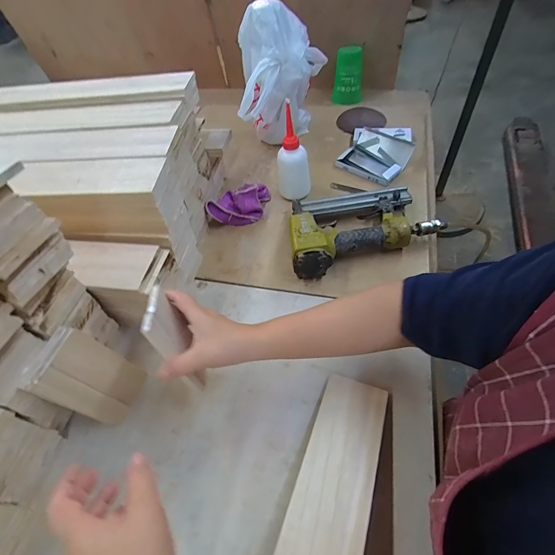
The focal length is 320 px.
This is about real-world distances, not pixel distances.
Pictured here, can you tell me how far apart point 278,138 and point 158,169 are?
1.222 feet

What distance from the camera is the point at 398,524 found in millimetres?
345

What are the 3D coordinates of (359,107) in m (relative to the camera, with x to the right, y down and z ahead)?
(0.206, -0.426, 0.811)

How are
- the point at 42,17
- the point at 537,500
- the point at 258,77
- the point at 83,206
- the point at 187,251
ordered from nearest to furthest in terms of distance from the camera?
the point at 537,500, the point at 83,206, the point at 187,251, the point at 258,77, the point at 42,17

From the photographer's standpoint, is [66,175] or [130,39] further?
[130,39]

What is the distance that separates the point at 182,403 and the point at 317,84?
943 millimetres

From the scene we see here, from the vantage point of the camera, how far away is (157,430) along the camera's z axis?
15.88 inches

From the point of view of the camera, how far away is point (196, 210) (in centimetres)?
55.1

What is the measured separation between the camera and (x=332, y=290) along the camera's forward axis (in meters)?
0.51

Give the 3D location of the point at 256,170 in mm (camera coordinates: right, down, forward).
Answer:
(-46, -241, 730)

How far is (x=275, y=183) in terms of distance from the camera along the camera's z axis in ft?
2.27

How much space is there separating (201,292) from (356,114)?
0.58m

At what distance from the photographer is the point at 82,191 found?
1.389ft

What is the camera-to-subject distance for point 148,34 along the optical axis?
971 mm

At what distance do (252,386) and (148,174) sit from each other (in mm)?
313

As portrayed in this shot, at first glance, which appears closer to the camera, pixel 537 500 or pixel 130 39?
pixel 537 500

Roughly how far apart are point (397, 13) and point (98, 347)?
2.773 feet

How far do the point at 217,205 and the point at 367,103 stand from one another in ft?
1.70

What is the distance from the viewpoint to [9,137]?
50.1cm

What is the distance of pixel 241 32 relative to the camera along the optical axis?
0.63 metres

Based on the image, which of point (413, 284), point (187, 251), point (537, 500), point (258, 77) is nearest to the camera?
point (537, 500)

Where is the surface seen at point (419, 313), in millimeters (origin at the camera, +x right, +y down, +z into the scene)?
(141, 36, 322)
